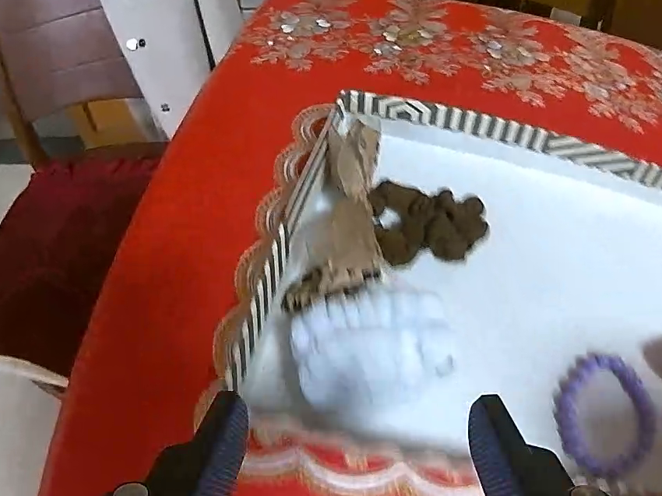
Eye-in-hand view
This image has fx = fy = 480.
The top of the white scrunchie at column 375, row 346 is 4.3 cm above the tabletop.
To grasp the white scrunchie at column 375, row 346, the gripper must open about 5.4 cm.
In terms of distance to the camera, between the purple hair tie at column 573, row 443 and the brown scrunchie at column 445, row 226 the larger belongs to the brown scrunchie.
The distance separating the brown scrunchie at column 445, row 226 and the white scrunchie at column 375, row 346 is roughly 9.3 cm.
